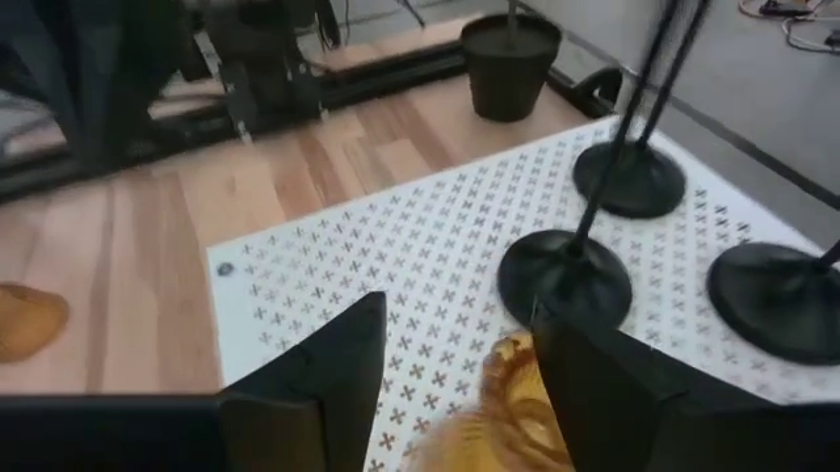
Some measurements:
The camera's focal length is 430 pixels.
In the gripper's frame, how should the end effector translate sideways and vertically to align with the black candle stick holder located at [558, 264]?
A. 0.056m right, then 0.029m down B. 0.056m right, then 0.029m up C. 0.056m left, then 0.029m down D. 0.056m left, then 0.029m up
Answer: A. 0.056m right, then 0.029m down
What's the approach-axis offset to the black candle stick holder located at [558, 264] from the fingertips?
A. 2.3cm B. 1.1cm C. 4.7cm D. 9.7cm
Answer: D. 9.7cm
